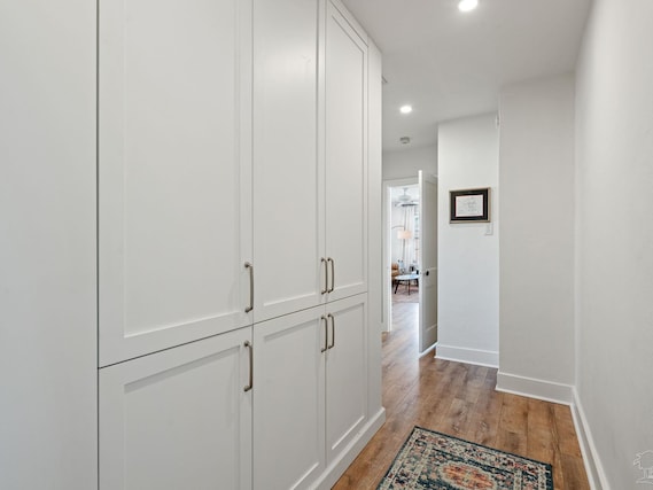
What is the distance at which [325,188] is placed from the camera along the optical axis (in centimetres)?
181

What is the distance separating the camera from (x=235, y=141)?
4.12 feet

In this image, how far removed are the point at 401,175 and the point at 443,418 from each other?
3276mm

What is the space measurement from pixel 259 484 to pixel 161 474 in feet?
1.63

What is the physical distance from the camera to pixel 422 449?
7.08 feet

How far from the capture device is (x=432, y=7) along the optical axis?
2.00 m

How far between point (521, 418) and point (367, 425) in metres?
1.22

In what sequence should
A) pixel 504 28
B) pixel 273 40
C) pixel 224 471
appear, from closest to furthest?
pixel 224 471, pixel 273 40, pixel 504 28

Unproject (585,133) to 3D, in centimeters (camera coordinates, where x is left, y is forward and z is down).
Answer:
(-167, 220, -72)

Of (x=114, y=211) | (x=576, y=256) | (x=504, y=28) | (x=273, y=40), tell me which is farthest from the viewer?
(x=576, y=256)

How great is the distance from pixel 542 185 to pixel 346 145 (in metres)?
1.89

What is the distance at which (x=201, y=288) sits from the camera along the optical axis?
1.13 meters

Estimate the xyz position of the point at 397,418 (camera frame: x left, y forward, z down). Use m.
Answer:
(-0.53, 2.55, 1.29)

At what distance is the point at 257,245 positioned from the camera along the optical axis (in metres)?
1.35

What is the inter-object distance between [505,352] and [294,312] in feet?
7.75

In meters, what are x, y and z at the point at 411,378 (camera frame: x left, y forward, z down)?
(-0.82, 3.33, 1.29)

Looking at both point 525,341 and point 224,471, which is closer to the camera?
point 224,471

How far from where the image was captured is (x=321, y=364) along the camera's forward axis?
176 cm

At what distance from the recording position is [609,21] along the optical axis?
5.01 ft

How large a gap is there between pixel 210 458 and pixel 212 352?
352 millimetres

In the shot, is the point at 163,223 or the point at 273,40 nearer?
the point at 163,223

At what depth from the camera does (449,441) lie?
7.36 ft

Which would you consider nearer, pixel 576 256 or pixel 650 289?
pixel 650 289
